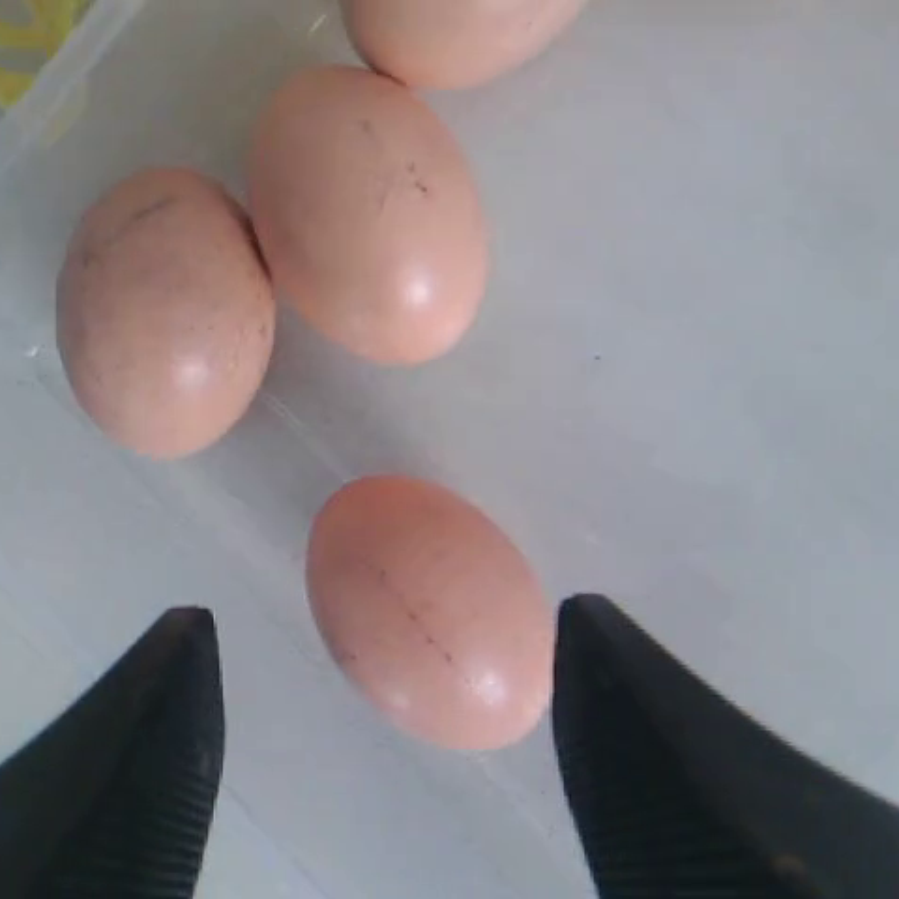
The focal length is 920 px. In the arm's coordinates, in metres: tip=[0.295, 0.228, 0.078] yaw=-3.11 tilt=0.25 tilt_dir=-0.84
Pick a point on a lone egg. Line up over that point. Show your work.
Lone egg: pixel (429, 609)
Going straight down, the gripper lands at: (422, 551)
Gap right in the image ~ 0.002 m
Gap up in the image ~ -0.009 m
Image right, in the arm's axes = (cos(yaw), sin(yaw)) = (cos(-3.11), sin(-3.11)) = (-1.000, -0.032)
Image up, in the arm's axes = (-sin(yaw), cos(yaw)) = (0.032, -1.000)
Move = gap right * image right + gap up * image up = 0.002 * (-1.000, -0.032) + (-0.009) * (0.032, -1.000) = (-0.002, 0.009) m
Goal = tip + move = (0.295, 0.228) + (-0.002, 0.009) = (0.293, 0.237) m
Distance to move = sqrt((-0.002)**2 + 0.009**2) = 0.009 m
Lined up before the move (within 0.02 m)? 0.009 < 0.02, so yes
